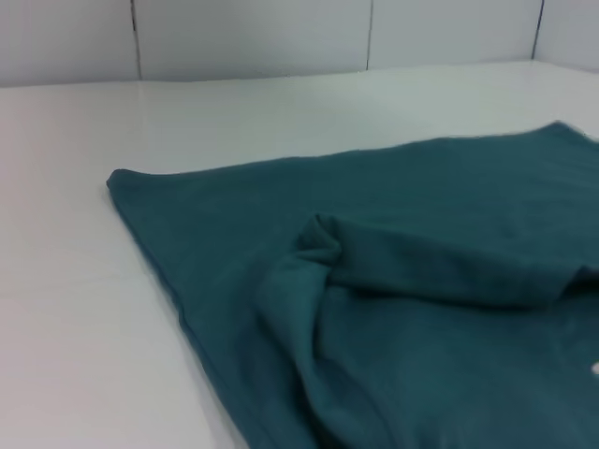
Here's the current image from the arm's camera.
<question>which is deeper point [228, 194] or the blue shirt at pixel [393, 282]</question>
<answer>point [228, 194]</answer>
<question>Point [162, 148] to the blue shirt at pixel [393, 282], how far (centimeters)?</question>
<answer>34.5 cm</answer>
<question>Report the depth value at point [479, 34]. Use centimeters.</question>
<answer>108.5 cm</answer>
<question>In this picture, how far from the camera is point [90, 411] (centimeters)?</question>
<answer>26.1 cm</answer>
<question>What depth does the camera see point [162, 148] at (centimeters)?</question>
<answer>60.5 cm</answer>
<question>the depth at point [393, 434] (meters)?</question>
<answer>0.248 m</answer>
